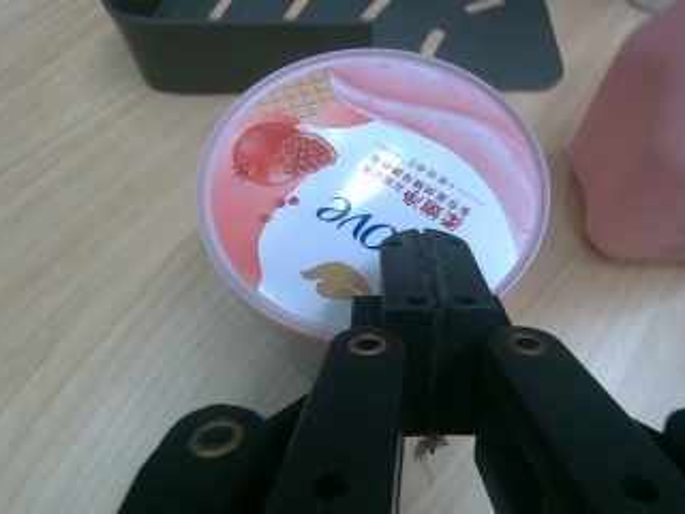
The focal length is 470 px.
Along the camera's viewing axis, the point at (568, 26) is 25.0 centimetres out.
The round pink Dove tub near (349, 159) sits 12.3 centimetres from the camera.
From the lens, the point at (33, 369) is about 18.3 centimetres away.
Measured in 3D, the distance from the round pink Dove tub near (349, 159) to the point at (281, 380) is 9.1 centimetres.
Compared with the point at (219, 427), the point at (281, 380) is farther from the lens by 11.2 centimetres.
